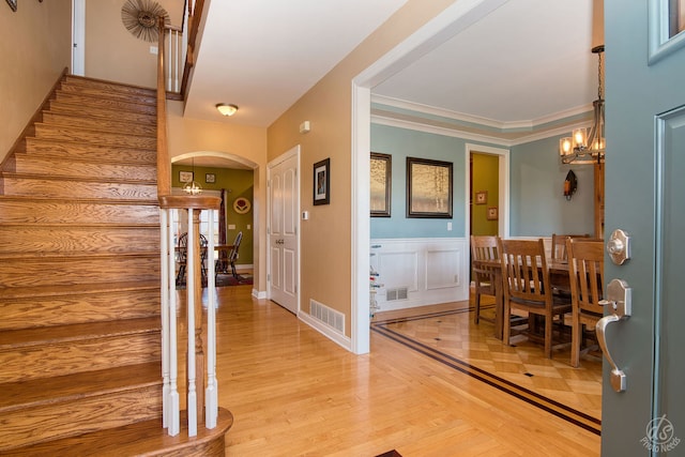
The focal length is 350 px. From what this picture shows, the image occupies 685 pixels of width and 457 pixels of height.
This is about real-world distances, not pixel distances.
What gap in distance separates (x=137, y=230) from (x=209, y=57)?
1674 millimetres

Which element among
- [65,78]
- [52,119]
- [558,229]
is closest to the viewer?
[52,119]

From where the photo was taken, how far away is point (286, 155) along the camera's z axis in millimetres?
4488

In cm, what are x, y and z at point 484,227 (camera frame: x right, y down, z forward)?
(262, -2, 655)

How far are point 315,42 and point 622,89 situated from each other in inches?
104

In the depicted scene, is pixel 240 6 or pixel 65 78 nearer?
pixel 240 6

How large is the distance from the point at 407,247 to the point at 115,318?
3.46 meters

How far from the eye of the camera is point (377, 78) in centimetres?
282

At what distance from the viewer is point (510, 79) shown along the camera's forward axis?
3629 mm

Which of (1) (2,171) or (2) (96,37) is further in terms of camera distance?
(2) (96,37)

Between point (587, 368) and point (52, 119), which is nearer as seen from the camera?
point (587, 368)

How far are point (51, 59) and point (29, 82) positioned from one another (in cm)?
86

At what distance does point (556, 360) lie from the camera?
2.84 meters

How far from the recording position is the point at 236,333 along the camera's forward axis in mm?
3512

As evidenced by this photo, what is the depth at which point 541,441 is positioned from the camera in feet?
5.72

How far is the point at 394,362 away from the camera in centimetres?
277

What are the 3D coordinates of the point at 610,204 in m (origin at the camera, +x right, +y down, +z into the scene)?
(0.54, -0.05, 0.71)

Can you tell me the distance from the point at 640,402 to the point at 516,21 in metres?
2.82

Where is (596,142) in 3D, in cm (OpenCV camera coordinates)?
(217, -73, 302)

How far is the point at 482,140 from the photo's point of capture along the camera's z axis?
5.31 meters

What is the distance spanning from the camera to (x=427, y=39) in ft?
7.25

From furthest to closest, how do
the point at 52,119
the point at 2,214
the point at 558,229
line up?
the point at 558,229, the point at 52,119, the point at 2,214

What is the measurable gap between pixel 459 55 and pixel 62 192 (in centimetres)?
342
